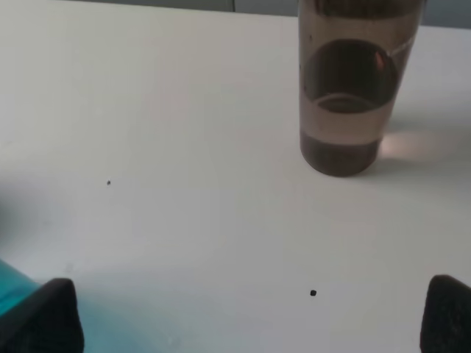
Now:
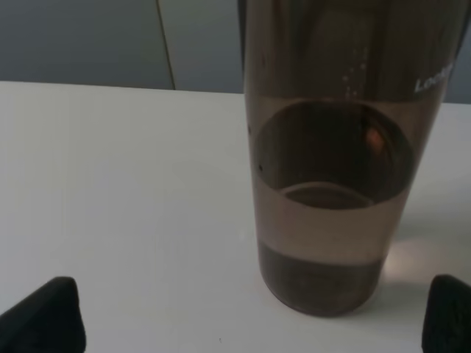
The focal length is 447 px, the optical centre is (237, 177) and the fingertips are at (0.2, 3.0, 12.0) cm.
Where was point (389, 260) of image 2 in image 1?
[386, 143]
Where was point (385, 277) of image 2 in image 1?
[383, 153]
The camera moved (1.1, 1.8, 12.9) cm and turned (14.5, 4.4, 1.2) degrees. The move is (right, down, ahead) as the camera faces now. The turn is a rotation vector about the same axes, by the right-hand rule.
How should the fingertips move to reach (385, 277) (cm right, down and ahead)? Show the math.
Same point in image 1: (383, 153)
Lens distortion: small
With the camera's turn undone = (383, 153) rotated by (-14.5, -4.4, -1.2) degrees = (349, 264)
Shift in x = 349 − 385 = -36 px
Pixels from centre = 349 − 237 = 112 px
Depth = (focal length × move right − pixels from centre × move ahead) / shift = (447 × 1.1 − 112 × 12.9) / (-36) = (491.7 − 1444.8) / (-36) = -953.1 / (-36) = 26.5 cm
Right of the camera = (x − centre x) × depth / focal length = (385 − 237) × 26.5 / 447 = 8.8 cm
Down from the camera = (y − centre y) × depth / focal length = (277 − 177) × 26.5 / 447 = 5.9 cm
From the fingertips = (right, down, depth) − fingertips = (8.8, 5.9, 26.5) − (0.2, 3.0, 12.0) = (8.6, 2.9, 14.5) cm
Would closing now pinch that exact spot? no
